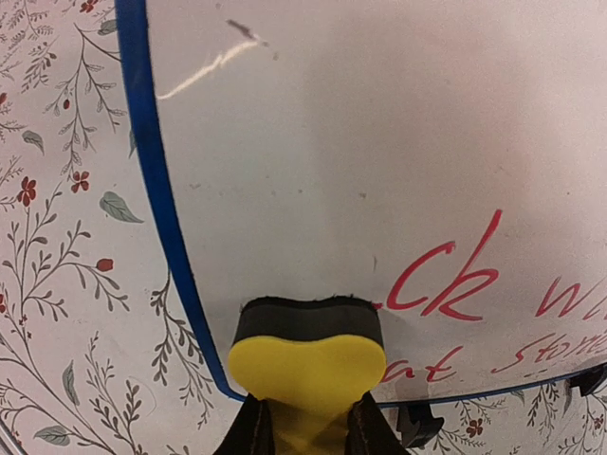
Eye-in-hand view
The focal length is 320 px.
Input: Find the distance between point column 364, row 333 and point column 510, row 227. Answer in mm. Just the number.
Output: 43
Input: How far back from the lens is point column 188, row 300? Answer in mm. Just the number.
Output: 85
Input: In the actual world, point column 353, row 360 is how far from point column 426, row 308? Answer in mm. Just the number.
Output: 29
